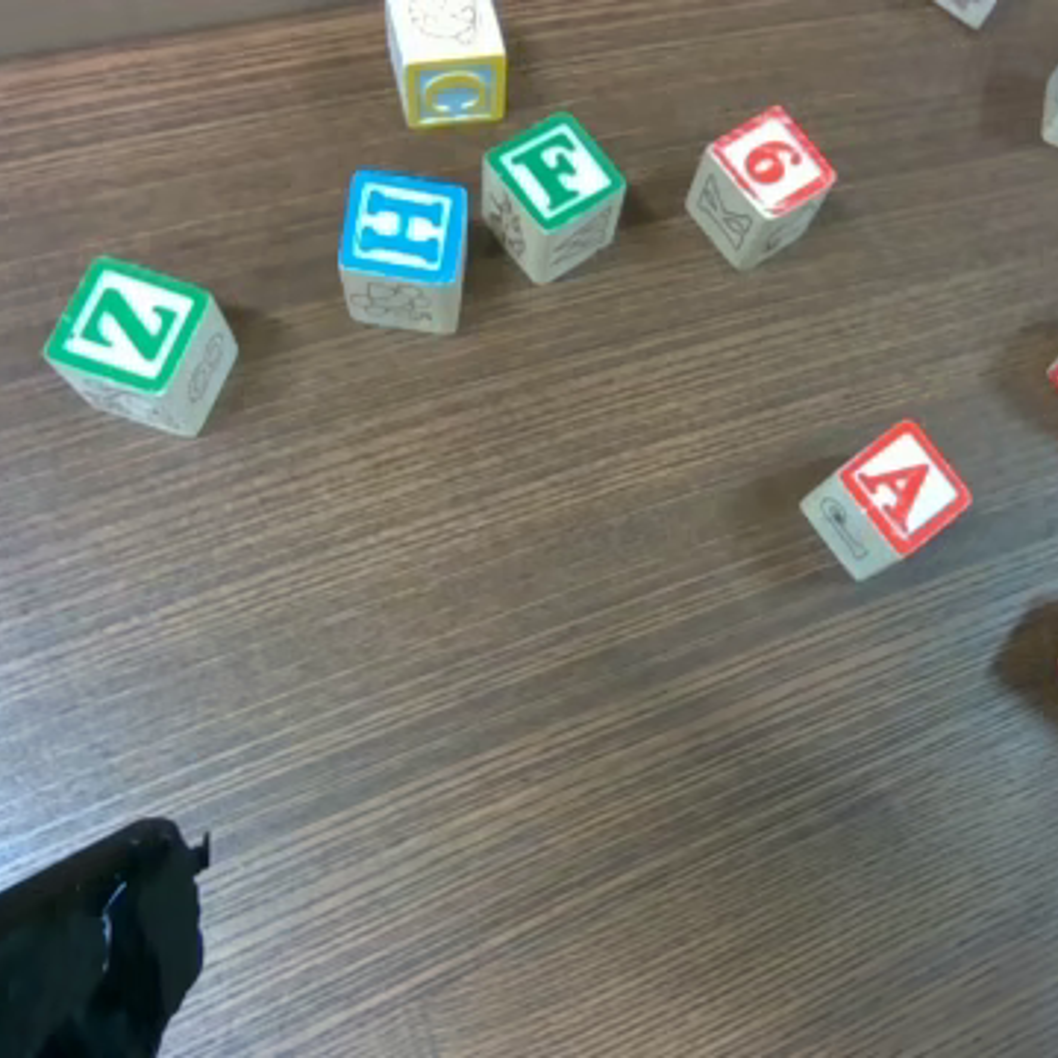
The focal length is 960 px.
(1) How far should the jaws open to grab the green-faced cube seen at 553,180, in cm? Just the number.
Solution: 3.8
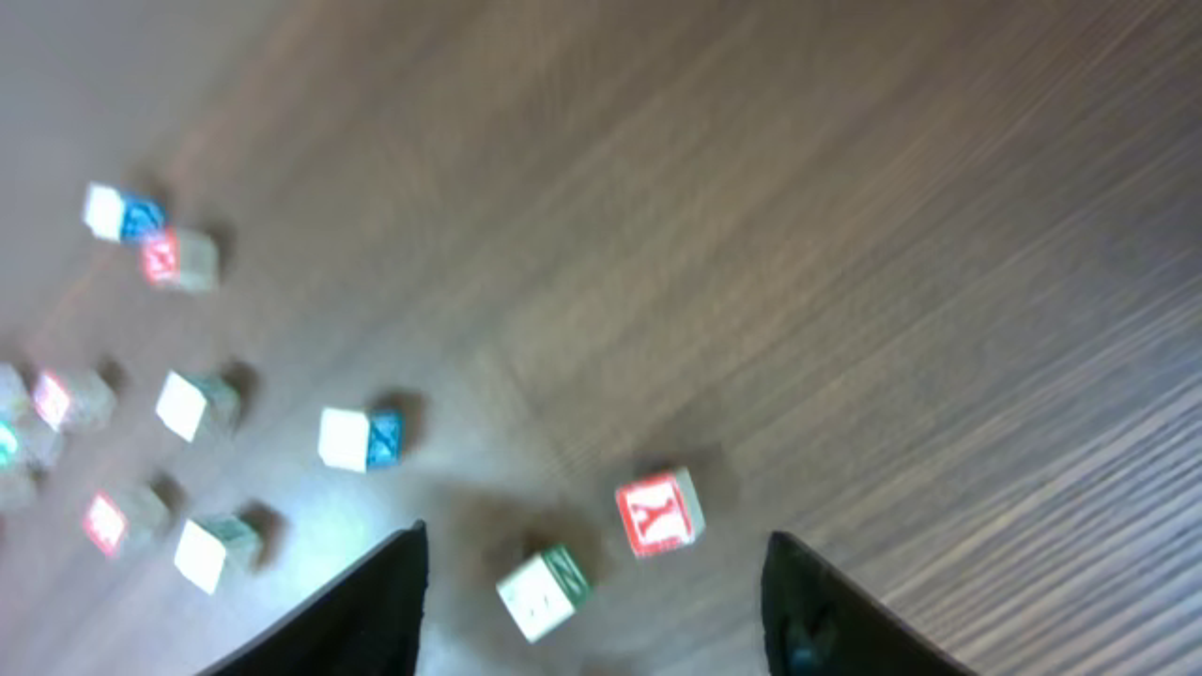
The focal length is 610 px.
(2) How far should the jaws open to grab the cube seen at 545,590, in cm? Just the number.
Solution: 4.0
